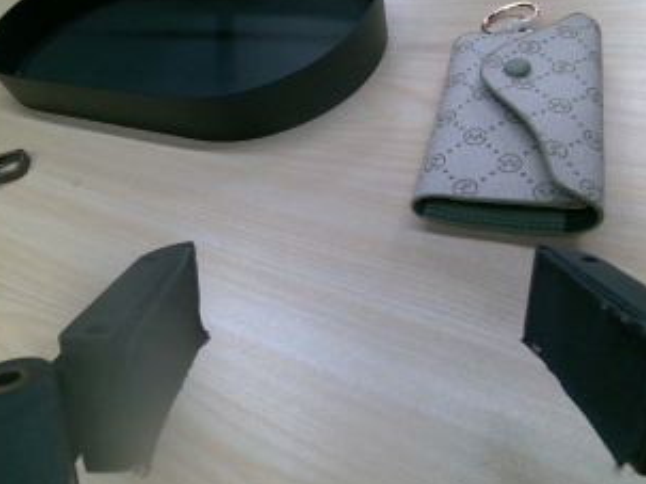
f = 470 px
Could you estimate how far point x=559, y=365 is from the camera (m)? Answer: 0.087 metres
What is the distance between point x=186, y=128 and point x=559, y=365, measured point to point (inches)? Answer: 8.5 inches
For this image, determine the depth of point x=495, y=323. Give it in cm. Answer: 15.7 centimetres
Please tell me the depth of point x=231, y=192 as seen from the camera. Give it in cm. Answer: 22.1 centimetres
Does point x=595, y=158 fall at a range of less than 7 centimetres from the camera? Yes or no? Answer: no
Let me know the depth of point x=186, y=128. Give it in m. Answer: 0.247 metres
